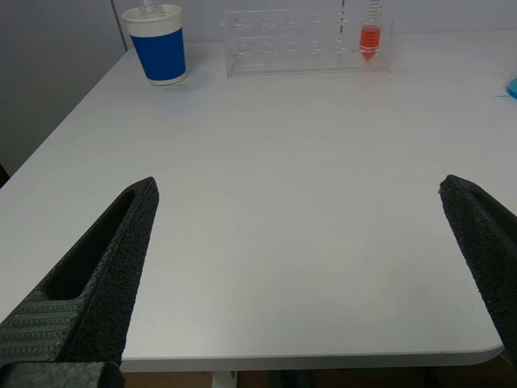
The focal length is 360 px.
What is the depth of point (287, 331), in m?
0.231
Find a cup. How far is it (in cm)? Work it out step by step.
Position in the image: (156, 29)
Opposite edges: (135, 48), (183, 42)
Span in the image = sqrt((183 - 135)**2 + (48 - 42)**2) = 48 px
Real span ~ 6.6 cm
Distance = focal length * real span / span in the image = 360 * 6.6 / 48 = 49.5 cm
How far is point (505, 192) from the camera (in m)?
0.316
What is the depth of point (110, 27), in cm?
68.0
